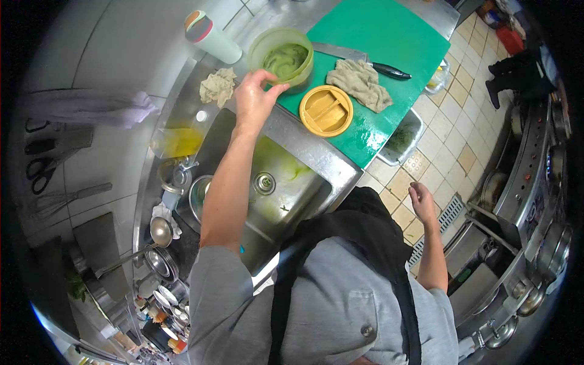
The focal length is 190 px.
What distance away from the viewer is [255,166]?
98.2 centimetres

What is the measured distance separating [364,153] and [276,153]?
1.788 feet

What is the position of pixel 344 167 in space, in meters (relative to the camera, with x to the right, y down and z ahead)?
(0.149, -0.041, 0.536)

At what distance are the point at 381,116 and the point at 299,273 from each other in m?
0.437

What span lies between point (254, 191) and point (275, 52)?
28.78 inches

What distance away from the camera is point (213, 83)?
0.513 m

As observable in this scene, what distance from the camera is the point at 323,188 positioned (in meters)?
0.884

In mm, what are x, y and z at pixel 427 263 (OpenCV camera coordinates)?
(353, 217, 364)

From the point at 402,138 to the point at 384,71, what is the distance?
50.8 centimetres

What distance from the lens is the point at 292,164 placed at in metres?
0.920

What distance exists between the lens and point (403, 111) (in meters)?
0.435

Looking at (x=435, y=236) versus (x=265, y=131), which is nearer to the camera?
(x=435, y=236)

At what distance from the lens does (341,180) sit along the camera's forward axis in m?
0.543

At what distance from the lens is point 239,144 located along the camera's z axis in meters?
0.322

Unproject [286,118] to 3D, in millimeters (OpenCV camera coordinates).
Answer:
(-22, -190, 544)

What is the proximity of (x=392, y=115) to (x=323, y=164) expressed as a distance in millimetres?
249

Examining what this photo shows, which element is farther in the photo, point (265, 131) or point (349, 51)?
point (265, 131)

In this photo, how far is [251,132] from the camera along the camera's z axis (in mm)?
329

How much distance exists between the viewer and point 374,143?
1.546ft

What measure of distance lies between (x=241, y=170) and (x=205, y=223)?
0.378 feet
